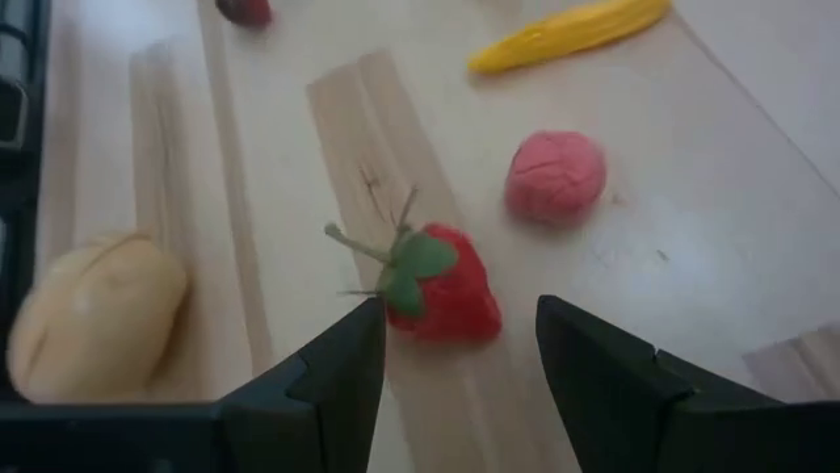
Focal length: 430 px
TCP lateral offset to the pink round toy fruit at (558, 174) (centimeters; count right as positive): 2.6
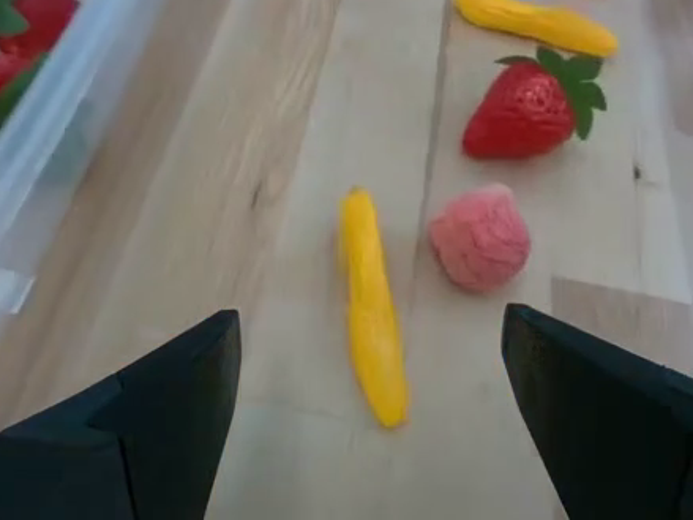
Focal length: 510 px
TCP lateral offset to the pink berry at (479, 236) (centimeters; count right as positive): 3.4
